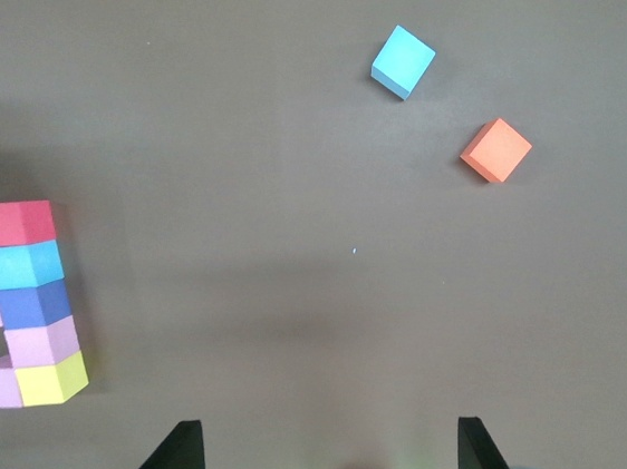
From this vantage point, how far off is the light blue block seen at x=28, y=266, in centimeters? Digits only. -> 60.1
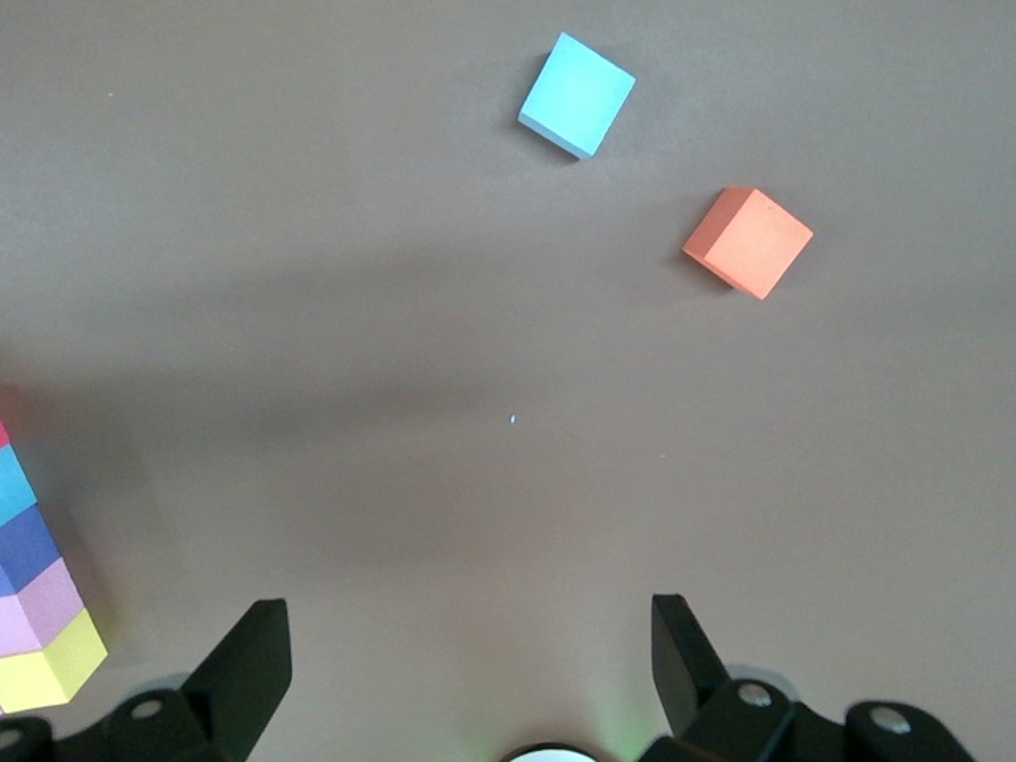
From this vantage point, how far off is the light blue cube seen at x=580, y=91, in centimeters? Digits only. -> 42.4
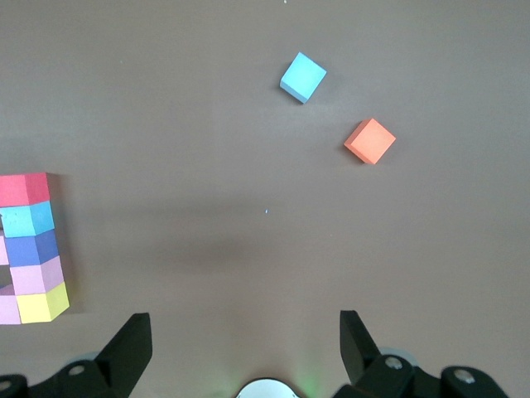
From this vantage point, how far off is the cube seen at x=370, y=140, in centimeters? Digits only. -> 58.9
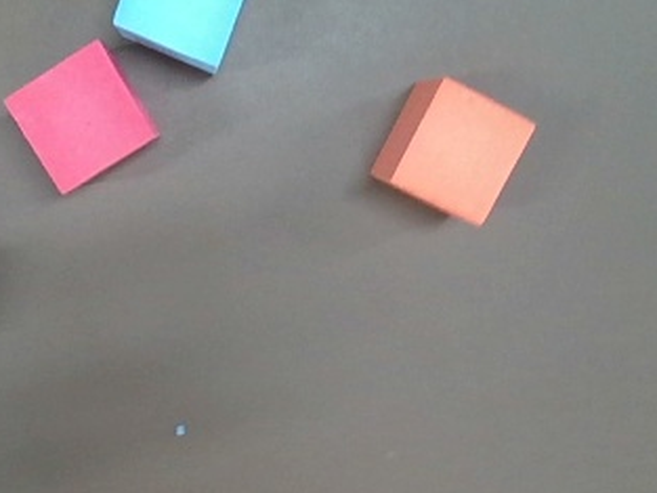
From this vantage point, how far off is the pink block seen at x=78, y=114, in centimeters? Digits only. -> 43.9
